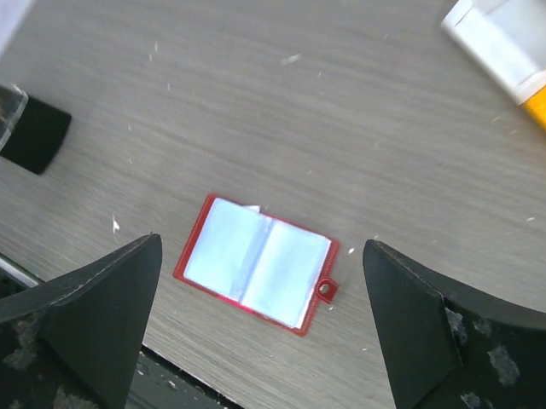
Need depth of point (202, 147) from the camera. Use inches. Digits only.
17.4
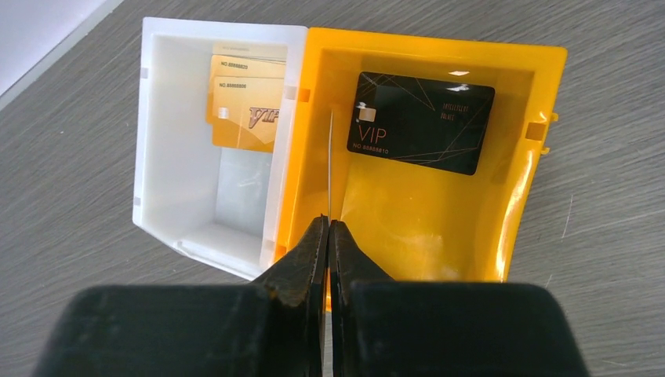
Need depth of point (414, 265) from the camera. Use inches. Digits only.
9.8
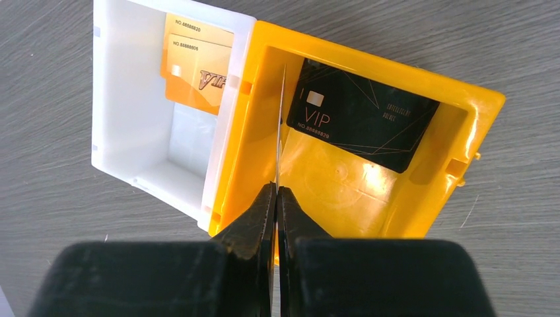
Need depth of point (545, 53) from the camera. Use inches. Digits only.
6.5
